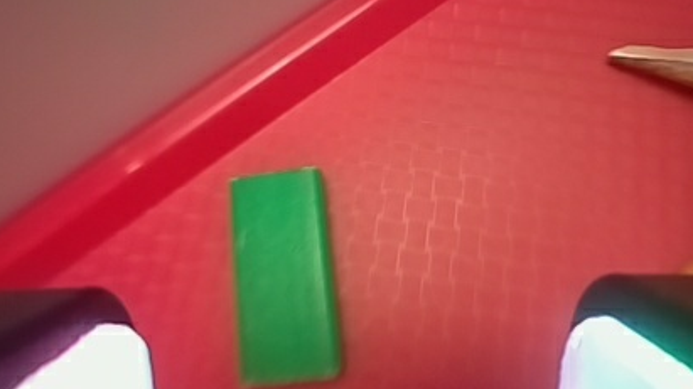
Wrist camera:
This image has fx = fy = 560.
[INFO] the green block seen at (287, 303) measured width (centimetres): 3.1
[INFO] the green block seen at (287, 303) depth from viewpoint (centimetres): 17.1
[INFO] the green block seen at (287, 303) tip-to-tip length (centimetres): 6.4
